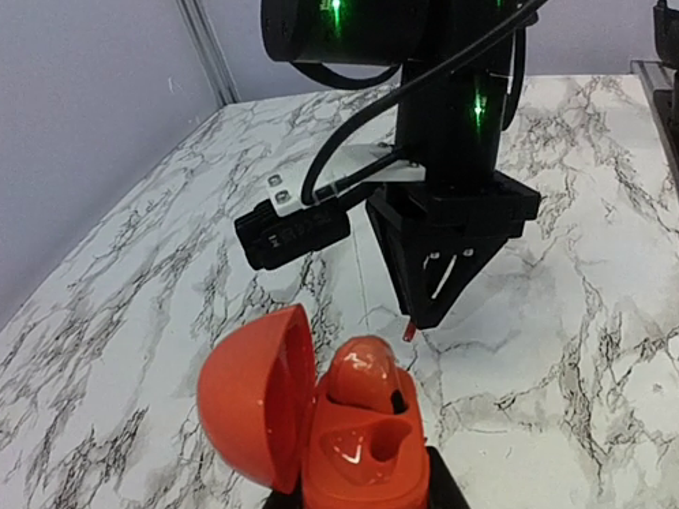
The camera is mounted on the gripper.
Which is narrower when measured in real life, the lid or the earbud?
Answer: the earbud
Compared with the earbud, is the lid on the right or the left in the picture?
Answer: left
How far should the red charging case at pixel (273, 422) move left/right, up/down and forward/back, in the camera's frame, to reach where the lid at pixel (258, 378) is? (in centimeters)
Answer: left 0.3 centimeters, then up 0.6 centimeters, then forward 0.2 centimeters
